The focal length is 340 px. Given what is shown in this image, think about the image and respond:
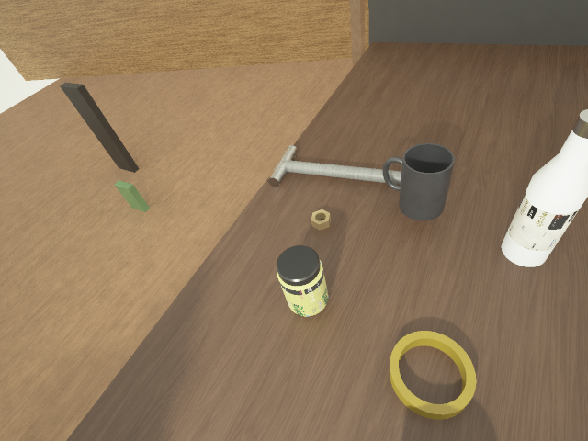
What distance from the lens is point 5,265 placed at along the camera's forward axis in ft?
6.716

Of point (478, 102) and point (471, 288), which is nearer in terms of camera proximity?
point (471, 288)

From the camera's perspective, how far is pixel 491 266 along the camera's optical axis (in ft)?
1.654

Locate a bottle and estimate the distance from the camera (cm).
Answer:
(550,201), 40.3 cm

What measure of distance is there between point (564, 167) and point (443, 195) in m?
0.178

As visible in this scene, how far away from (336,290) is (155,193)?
202.1 centimetres

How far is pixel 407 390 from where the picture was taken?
1.292 feet

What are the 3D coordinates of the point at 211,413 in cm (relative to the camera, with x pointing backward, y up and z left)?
(-43.7, -25.2, 10.7)

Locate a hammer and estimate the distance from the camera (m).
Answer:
[326,170], 0.684 m

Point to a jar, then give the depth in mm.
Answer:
[302,280], 429 mm

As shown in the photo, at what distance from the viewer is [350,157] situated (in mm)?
731

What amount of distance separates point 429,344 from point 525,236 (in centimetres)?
19.8

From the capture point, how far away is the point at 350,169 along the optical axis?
668 millimetres

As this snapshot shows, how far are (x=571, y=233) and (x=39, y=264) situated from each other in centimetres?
245.2

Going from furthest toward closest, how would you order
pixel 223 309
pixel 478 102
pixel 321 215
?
pixel 478 102 → pixel 321 215 → pixel 223 309

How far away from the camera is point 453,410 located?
0.373 metres

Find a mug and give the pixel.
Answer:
(421, 186)

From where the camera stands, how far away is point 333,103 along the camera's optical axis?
0.892m

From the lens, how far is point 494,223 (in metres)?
0.554

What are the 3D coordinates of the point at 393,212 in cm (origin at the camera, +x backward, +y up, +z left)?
(-60.7, 1.4, -18.0)

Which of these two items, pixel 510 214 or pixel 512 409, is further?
pixel 510 214
